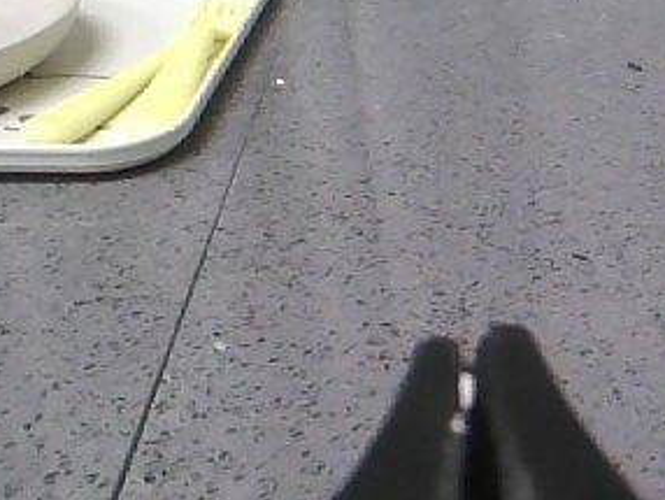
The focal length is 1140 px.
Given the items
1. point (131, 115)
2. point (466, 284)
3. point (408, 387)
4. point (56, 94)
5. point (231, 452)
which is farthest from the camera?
point (56, 94)

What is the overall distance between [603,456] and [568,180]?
13.37 inches

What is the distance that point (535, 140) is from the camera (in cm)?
45.1

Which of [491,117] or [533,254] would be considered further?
[491,117]

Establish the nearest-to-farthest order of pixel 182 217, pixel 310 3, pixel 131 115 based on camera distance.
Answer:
1. pixel 182 217
2. pixel 131 115
3. pixel 310 3

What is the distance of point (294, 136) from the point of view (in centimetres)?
46.6

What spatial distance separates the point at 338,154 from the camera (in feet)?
1.473

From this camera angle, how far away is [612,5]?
1.951ft

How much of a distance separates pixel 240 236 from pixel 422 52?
7.35 inches

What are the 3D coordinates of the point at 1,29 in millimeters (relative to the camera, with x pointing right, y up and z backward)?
(-163, 110, -584)

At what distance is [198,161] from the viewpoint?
448 millimetres

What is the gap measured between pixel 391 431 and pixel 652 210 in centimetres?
32.2

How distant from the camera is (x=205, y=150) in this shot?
0.458 metres

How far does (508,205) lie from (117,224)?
13.6 centimetres

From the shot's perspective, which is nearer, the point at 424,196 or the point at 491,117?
the point at 424,196

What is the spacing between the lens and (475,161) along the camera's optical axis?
0.437 m

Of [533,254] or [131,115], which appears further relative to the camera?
[131,115]

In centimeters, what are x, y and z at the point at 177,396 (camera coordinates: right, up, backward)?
(-4.1, -3.9, -32.3)

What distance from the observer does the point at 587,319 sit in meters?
0.343

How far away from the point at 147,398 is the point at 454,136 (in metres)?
0.187

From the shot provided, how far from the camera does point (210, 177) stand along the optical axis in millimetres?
435

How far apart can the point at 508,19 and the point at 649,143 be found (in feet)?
0.532

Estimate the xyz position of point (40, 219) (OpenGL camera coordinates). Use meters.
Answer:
(-0.100, 0.011, -0.414)
